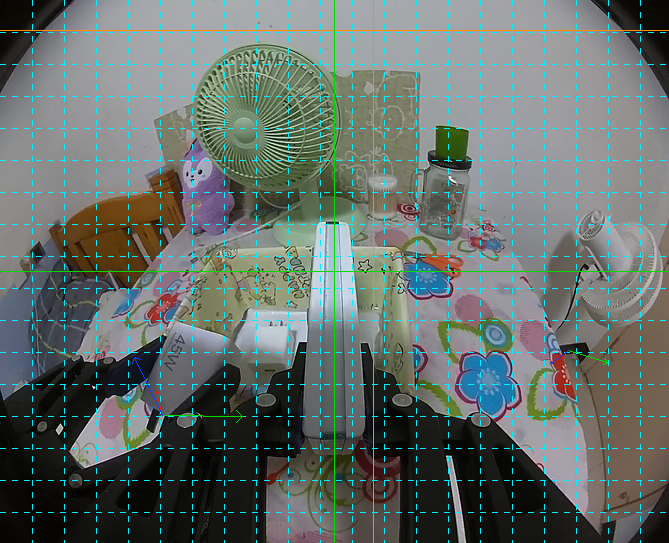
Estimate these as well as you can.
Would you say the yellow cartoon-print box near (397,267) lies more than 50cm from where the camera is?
nope
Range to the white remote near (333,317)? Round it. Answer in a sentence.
From the lens, the white remote near (333,317) is about 10cm away.
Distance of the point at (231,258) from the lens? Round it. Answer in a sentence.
The picture puts the point at (231,258) at a depth of 26cm.
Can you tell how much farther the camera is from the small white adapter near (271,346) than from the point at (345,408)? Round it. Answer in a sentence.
Subtracting the depth of the point at (345,408) from that of the small white adapter near (271,346) gives 17cm.
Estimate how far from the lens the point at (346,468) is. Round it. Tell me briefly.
The point at (346,468) is at a depth of 18cm.
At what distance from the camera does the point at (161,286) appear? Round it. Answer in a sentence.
The distance from the camera to the point at (161,286) is 39cm.
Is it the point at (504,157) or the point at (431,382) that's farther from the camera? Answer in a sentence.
When the point at (504,157) and the point at (431,382) are compared by camera distance, the farther is the point at (504,157).
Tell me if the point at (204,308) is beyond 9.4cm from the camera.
yep
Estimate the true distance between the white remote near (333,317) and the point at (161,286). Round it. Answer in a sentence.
The Euclidean distance from the white remote near (333,317) to the point at (161,286) measures 42cm.
